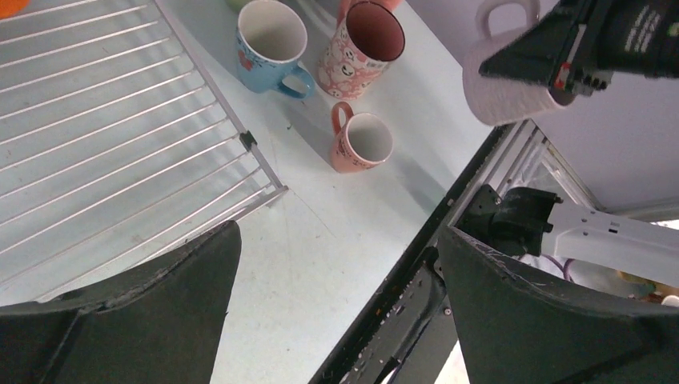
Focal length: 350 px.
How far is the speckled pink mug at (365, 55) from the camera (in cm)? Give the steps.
Actual span ≈ 7.9 cm
Opposite edges: (334, 36), (386, 68)
Apparent span = √((386 − 334)² + (68 − 36)²) = 61 px
Depth = focal length × actual span / apparent span = 350 × 7.9 / 61 = 45.3 cm
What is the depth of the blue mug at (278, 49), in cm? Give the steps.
Actual span ≈ 7.9 cm
Opposite edges: (237, 52), (305, 48)
Apparent span = √((305 − 237)² + (52 − 48)²) = 68 px
Depth = focal length × actual span / apparent span = 350 × 7.9 / 68 = 40.7 cm
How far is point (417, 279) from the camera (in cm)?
51.9
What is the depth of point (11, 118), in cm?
36.5
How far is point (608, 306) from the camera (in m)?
0.064
